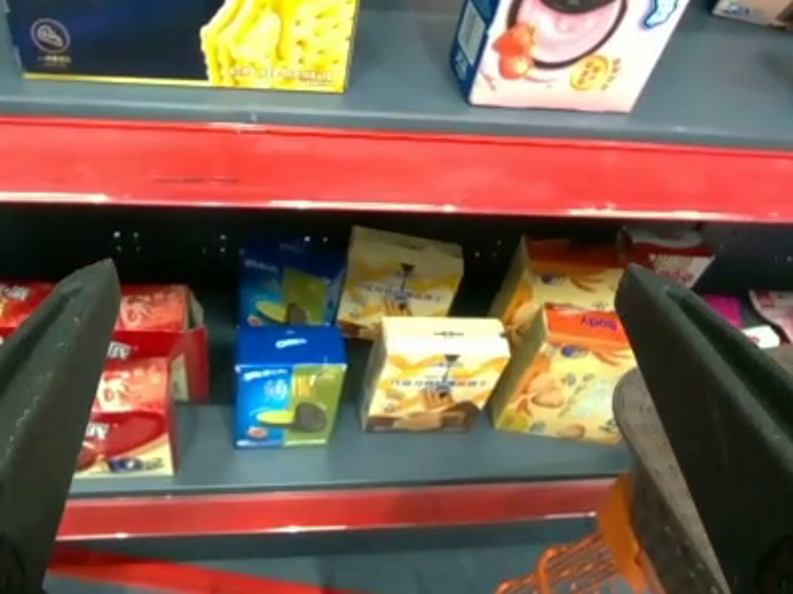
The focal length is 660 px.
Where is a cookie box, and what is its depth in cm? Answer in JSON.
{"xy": [438, 360], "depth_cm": 55.4}
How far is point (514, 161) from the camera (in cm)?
31.9
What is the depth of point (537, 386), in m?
0.618
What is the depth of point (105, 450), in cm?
53.6
